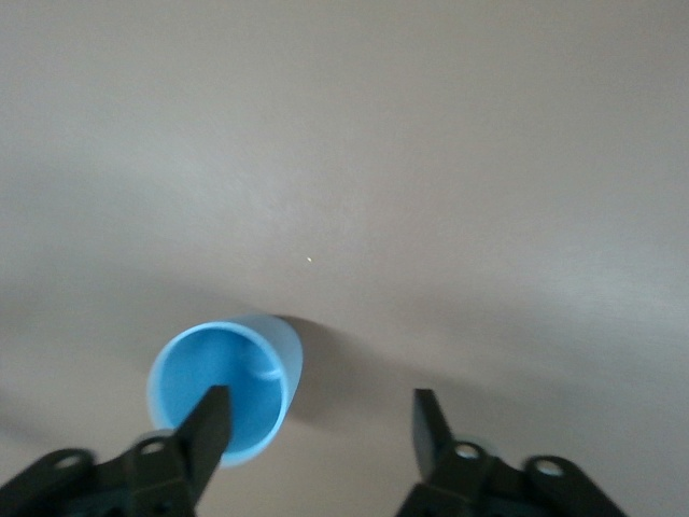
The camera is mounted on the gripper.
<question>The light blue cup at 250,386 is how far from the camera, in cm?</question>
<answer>Maybe 32 centimeters.</answer>
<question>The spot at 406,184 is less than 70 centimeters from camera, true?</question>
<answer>yes</answer>
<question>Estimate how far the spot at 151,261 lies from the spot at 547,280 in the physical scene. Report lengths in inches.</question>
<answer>That's roughly 12 inches.</answer>
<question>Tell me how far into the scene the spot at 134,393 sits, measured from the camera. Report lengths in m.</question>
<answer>Its depth is about 0.34 meters.</answer>
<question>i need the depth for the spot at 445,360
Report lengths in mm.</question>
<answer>Estimated at 318 millimeters.</answer>
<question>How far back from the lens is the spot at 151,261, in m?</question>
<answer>Roughly 0.33 meters.</answer>
